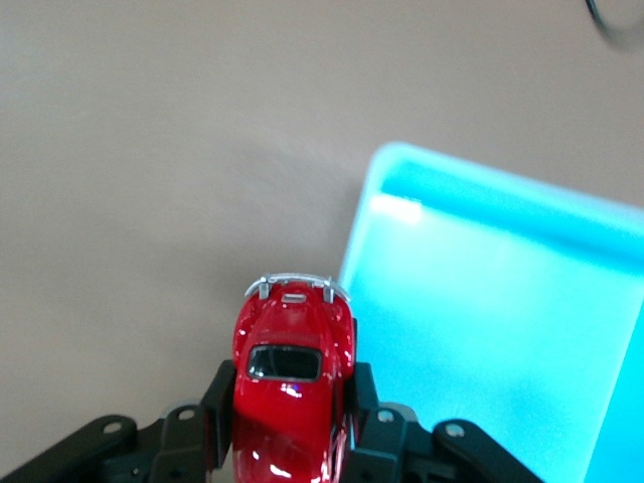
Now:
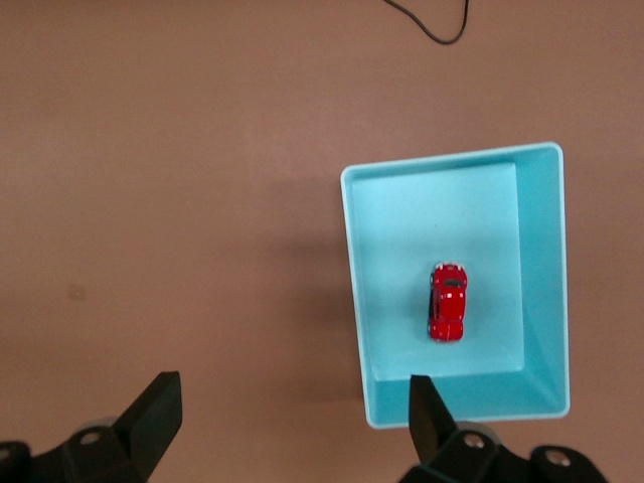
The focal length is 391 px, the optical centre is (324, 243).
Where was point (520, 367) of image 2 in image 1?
out of view
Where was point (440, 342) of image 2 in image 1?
out of view
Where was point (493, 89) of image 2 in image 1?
out of view
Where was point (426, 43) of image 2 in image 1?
[579, 22]
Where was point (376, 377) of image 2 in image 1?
out of view
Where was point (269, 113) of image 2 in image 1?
[281, 25]
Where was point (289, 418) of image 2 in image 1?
out of view
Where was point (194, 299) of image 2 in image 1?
[23, 283]
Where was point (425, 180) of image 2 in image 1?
[492, 240]
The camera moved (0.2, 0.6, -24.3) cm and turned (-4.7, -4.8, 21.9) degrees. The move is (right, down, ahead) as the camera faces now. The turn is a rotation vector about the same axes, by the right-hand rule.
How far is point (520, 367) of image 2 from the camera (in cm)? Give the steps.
Same point in image 1: out of view, so can't triangulate
Depth ≈ 54.7 cm
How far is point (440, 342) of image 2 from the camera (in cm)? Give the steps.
Same point in image 1: out of view, so can't triangulate
Depth ≈ 55.4 cm
